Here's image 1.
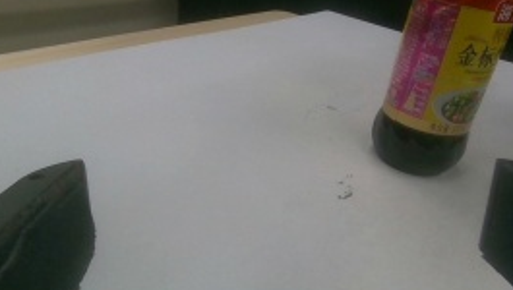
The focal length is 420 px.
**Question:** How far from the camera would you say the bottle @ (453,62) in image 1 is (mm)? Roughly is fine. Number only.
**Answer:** 259

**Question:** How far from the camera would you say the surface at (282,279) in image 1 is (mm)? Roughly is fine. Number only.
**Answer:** 203

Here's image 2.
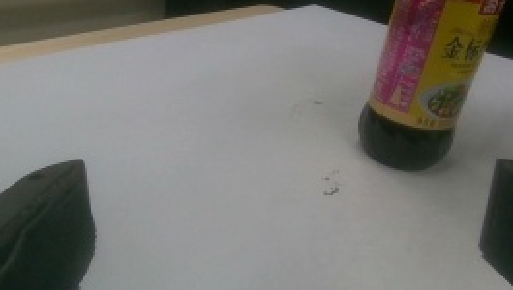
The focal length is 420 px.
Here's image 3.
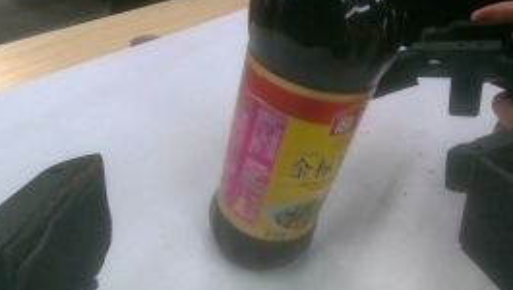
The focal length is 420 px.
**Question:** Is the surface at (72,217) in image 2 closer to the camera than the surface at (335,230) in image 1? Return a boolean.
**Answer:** True

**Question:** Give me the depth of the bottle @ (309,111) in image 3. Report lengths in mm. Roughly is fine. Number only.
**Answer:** 174

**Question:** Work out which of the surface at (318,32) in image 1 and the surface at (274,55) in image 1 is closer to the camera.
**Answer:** surface at (274,55) in image 1

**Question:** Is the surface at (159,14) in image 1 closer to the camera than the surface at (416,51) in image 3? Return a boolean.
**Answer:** False

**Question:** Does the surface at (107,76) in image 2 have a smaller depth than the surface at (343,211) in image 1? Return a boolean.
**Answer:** False

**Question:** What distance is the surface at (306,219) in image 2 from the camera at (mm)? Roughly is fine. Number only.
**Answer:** 239

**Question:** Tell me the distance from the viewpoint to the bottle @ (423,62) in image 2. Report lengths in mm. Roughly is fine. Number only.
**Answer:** 262

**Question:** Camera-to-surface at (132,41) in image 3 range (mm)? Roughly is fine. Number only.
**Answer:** 471

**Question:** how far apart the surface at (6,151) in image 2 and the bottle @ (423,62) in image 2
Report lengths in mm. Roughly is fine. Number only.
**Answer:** 263

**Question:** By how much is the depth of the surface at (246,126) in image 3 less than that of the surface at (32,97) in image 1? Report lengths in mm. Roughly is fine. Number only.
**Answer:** 132

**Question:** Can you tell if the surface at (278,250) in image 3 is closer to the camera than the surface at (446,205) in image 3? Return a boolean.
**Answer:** True

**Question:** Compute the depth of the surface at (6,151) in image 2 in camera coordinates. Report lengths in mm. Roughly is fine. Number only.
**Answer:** 255

